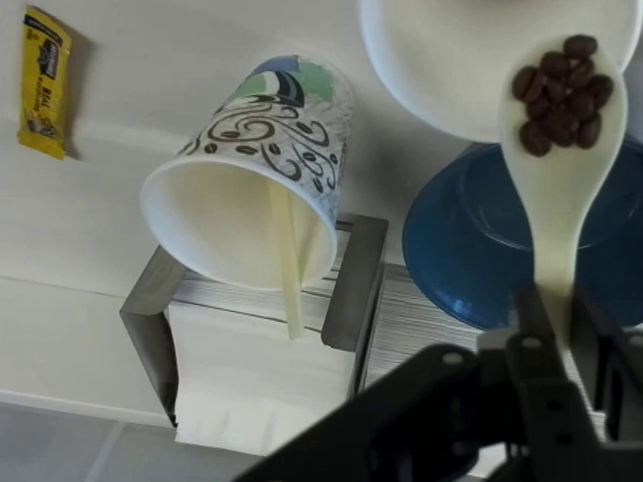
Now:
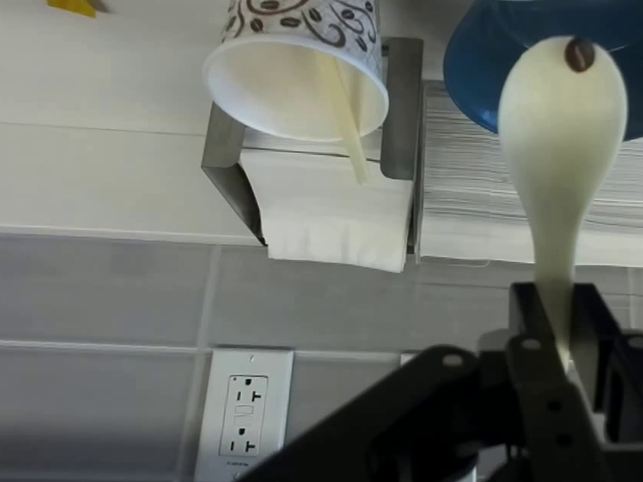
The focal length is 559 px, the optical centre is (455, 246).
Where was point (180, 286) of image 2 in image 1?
[56, 469]
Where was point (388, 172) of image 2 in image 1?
[329, 341]
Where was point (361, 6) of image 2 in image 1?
[326, 155]
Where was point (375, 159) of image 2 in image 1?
[317, 328]
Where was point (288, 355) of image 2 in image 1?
out of view
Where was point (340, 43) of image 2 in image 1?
[295, 177]
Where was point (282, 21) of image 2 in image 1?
[238, 148]
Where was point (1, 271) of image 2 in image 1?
out of view
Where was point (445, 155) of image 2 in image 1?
[396, 337]
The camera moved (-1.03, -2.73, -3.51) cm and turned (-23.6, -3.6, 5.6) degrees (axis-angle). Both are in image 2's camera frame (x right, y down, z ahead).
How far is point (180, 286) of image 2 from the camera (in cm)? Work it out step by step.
Match in image 1: (56, 469)
Lens distortion: small
With the camera's turn undone = (56, 469) rotated by (23.6, 3.6, -5.6) degrees = (146, 256)
Parallax in x = 146 − 180 = -34 px
Pixels from centre = 146 − 455 = -309 px
Depth = (focal length × move right − pixels from centre × move ahead) / parallax = (559 × (-1.03) − (-309) × (-3.51)) / (-34) = (-575.77 − 1084.59) / (-34) = -1660.36 / (-34) = 48.8 cm
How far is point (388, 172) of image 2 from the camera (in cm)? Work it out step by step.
Match in image 1: (329, 341)
Lens distortion: small
With the camera's turn undone = (329, 341) rotated by (23.6, 3.6, -5.6) degrees = (363, 118)
Parallax in y = 118 − 172 = -54 px
Pixels from centre = 118 − 246 = -128 px
Depth = (focal length × move down − pixels from centre × move ahead) / parallax = (559 × (-2.73) − (-128) × (-3.51)) / (-54) = (-1526.07 − 449.28) / (-54) = -1975.35 / (-54) = 36.6 cm
